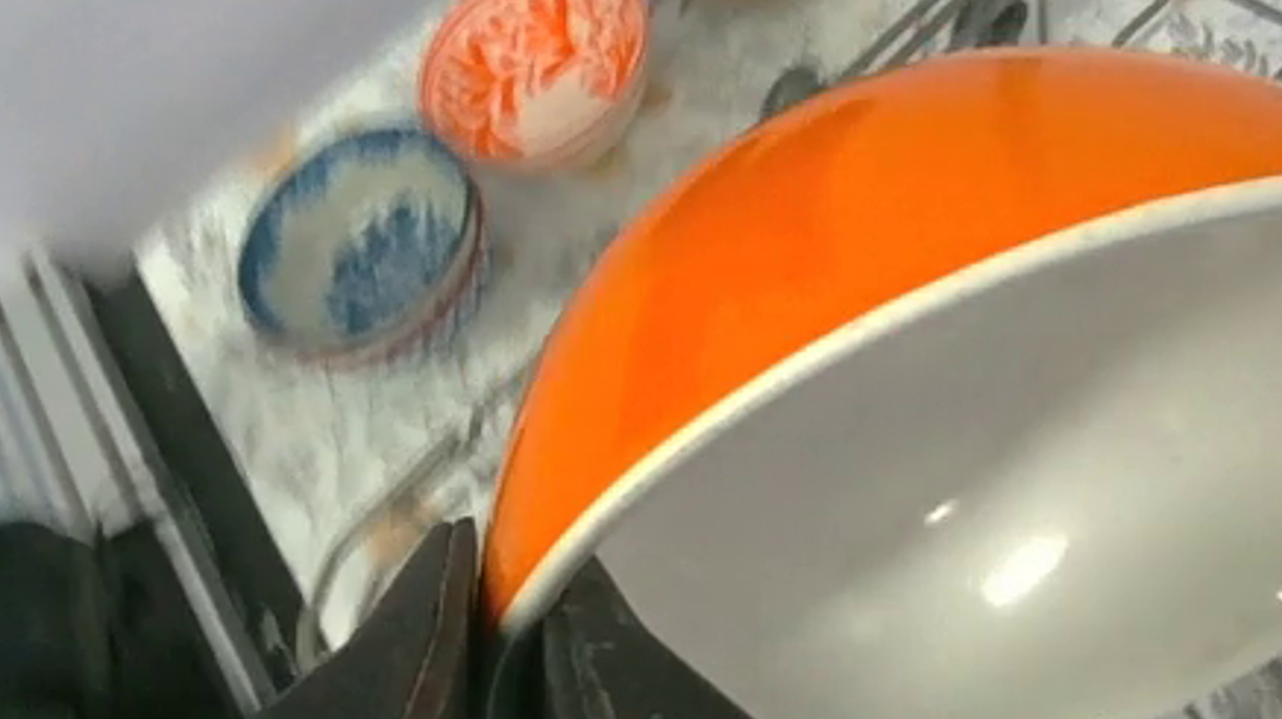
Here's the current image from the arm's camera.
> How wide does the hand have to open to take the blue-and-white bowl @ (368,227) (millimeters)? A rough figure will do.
113 millimetres
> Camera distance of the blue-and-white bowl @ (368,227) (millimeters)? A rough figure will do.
607 millimetres
